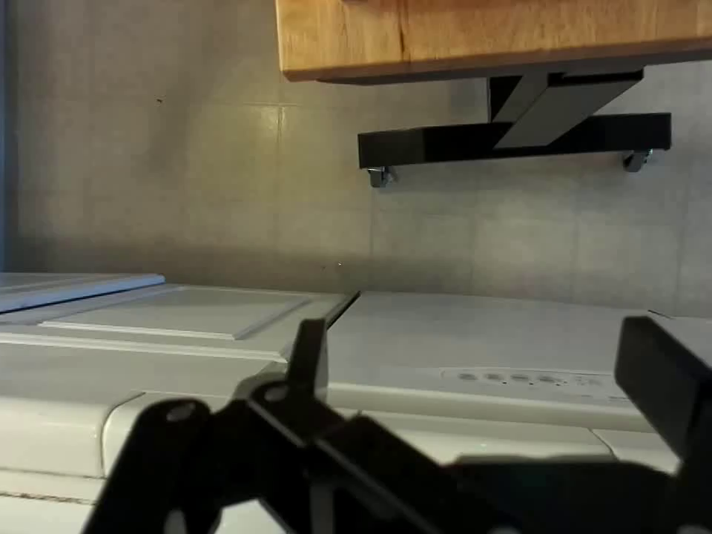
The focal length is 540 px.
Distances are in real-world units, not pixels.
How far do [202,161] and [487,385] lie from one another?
101.1cm

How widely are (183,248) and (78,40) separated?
1.747ft

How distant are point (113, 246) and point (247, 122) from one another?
1.419 ft

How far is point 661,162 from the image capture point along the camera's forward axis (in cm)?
114.0

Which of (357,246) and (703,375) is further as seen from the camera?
(357,246)

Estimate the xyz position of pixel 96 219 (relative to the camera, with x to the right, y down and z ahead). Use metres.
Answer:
(-0.609, -0.110, 1.296)

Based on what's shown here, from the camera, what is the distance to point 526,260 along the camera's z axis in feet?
3.874

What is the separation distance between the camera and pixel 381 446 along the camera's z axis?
91mm

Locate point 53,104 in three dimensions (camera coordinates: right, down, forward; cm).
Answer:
(-70.1, -37.8, 128.8)

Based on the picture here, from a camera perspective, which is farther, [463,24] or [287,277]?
[287,277]

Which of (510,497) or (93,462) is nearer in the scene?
(510,497)

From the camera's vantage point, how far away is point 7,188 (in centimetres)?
129.3

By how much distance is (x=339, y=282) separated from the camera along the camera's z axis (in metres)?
1.232

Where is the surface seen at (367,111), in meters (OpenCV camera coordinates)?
(0.026, -0.345, 1.208)

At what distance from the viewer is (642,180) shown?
1147 millimetres

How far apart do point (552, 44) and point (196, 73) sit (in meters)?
1.049

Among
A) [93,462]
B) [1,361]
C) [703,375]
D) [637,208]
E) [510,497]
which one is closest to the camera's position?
[510,497]

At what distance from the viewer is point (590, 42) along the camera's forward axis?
0.363 metres

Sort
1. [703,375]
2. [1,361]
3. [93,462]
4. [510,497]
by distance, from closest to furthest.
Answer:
1. [510,497]
2. [703,375]
3. [93,462]
4. [1,361]

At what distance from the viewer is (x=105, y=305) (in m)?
0.716

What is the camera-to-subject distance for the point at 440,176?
119.7 centimetres

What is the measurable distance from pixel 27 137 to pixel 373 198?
0.826m

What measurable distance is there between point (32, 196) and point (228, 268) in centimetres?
50.3
